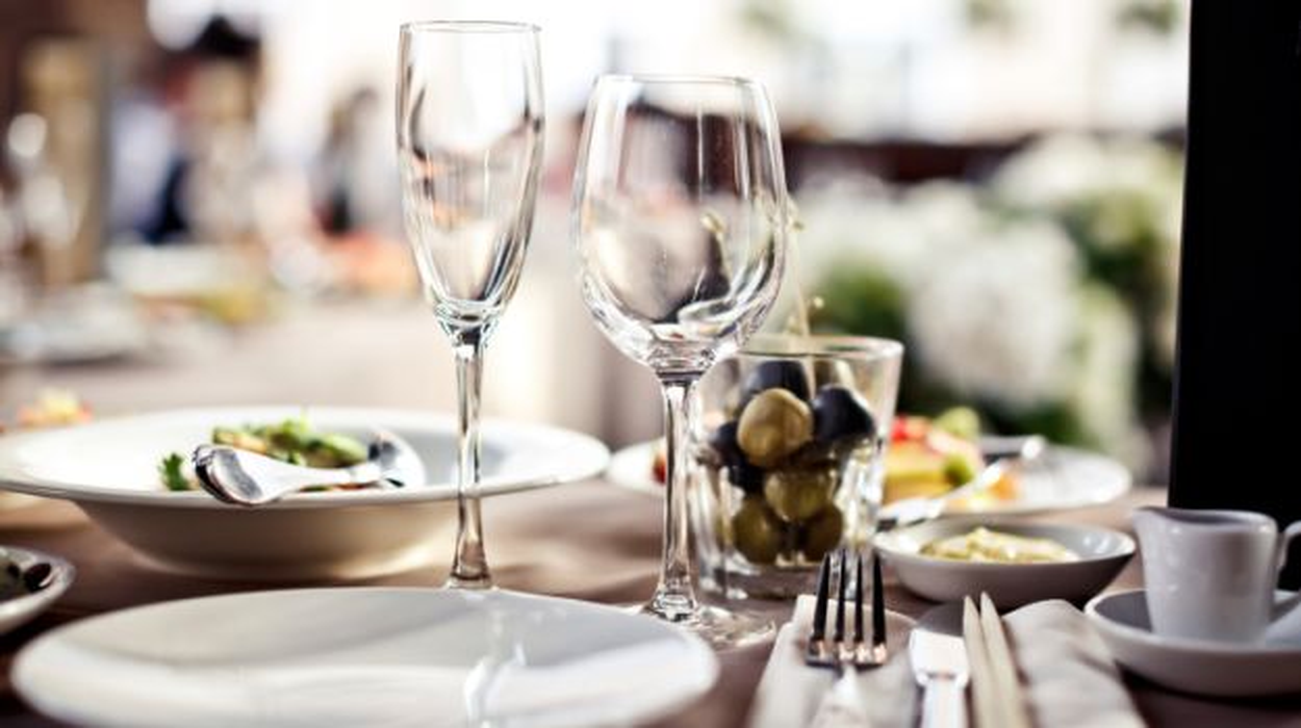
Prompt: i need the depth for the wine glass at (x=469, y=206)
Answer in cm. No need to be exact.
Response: 98 centimeters

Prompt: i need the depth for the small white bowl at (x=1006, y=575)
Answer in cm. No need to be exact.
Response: 103 centimeters

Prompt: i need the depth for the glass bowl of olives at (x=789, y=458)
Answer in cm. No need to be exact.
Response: 108 centimeters

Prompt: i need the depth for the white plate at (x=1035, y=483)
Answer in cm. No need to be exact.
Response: 131 centimeters

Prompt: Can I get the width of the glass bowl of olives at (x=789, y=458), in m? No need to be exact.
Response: 0.08 meters

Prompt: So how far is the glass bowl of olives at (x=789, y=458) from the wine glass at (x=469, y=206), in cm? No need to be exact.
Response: 18 centimeters

